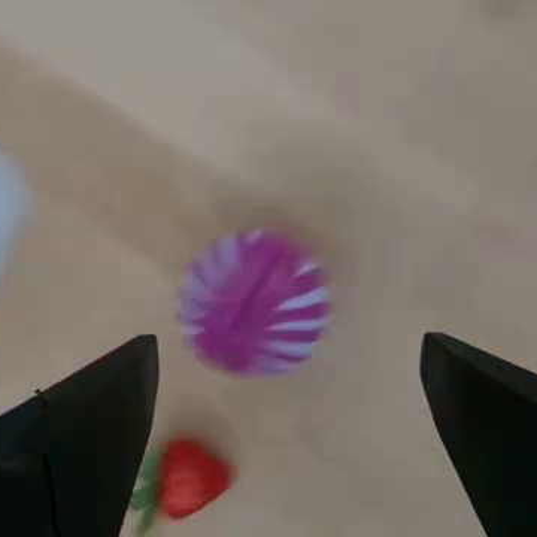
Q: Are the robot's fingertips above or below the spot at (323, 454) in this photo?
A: above
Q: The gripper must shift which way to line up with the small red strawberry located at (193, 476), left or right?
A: left
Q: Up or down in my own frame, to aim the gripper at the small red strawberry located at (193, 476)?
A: down
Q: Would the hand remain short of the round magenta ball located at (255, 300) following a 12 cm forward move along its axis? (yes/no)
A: no
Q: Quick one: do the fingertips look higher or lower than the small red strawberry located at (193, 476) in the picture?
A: higher
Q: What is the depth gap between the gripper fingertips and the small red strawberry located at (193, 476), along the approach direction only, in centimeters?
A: 5.9 cm
